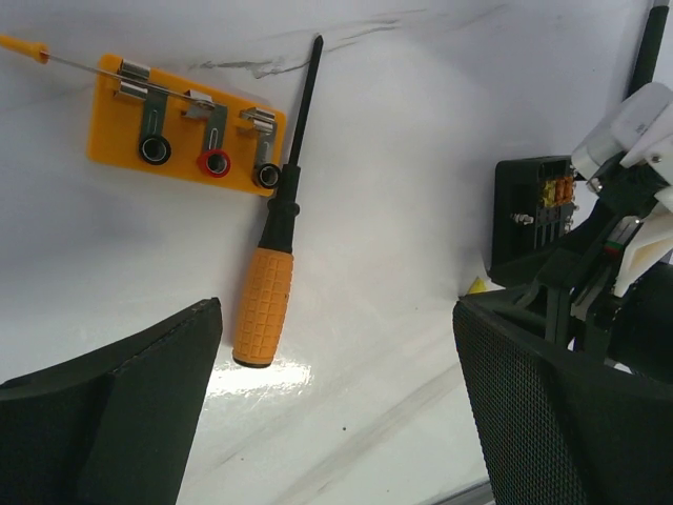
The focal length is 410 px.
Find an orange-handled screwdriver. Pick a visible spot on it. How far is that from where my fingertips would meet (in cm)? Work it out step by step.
Where the fingertips would meet: pixel (319, 303), depth ≈ 15.0 cm
Orange-handled screwdriver: pixel (263, 309), depth ≈ 18.9 cm
Ahead = object depth - fingertip depth = 18.9 - 15.0 = 3.9 cm
Right of the fingertips ≈ -2.7 cm
Down from the fingertips ≈ 0.8 cm
Total distance = sqrt(ahead^2 + right^2 + down^2) = sqrt(3.9^2 + (-2.7)^2 + 0.8^2) = 4.8 cm
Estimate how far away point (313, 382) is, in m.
0.24
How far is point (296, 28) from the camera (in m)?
0.20
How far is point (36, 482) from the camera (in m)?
0.06
